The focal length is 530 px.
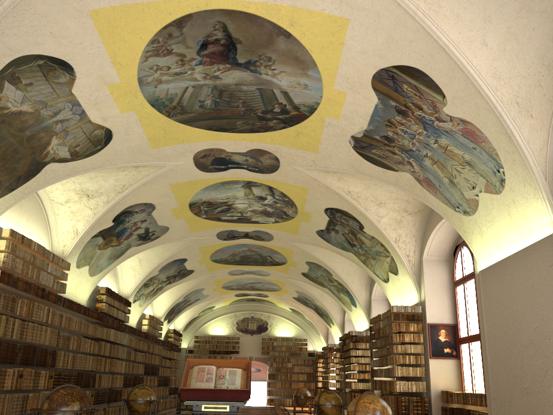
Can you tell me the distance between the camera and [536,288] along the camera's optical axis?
30.0ft

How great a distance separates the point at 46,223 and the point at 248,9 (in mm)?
9899

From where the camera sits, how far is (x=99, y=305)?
1934 cm

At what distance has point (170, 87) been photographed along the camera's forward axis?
11.1m

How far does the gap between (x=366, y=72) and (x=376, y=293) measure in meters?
15.2

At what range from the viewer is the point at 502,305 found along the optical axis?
10.4m

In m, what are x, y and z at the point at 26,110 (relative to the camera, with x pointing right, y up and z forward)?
(-4.79, 1.85, 10.14)

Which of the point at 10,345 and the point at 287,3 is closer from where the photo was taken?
the point at 287,3

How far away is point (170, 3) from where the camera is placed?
875 cm

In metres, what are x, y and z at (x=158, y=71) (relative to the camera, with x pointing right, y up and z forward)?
(-2.34, 2.69, 10.52)

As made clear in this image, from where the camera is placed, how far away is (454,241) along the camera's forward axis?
51.2 ft

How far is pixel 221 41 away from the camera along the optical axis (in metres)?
9.77

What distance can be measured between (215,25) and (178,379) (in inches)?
1259

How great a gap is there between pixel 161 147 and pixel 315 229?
305 inches

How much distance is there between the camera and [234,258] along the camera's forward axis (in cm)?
2644

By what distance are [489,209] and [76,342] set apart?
12738 mm

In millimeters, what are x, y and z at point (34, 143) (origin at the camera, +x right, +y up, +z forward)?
(-5074, 1341, 11112)

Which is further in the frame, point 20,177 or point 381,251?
point 381,251

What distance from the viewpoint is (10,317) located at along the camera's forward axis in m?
13.0

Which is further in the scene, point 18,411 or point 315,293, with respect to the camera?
point 315,293

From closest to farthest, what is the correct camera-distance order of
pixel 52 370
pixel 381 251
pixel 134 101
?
pixel 134 101 → pixel 52 370 → pixel 381 251

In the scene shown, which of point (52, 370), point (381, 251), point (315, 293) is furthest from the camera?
point (315, 293)

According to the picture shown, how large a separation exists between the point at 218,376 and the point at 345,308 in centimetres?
1784
